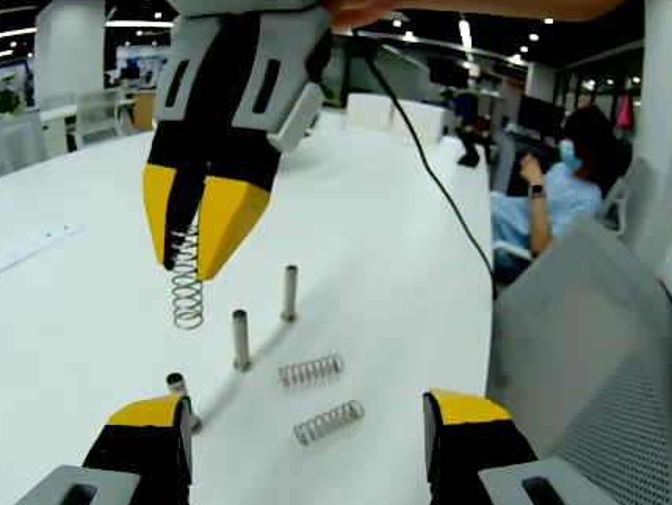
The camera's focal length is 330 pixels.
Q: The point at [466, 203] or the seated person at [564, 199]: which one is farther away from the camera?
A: seated person at [564, 199]
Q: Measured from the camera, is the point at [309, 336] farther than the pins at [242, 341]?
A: yes
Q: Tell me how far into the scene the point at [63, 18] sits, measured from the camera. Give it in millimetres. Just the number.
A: 2826
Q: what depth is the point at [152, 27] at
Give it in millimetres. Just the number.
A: 4494
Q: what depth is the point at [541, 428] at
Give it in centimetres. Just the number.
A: 21.8
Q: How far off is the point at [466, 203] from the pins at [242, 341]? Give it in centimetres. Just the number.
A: 62.7
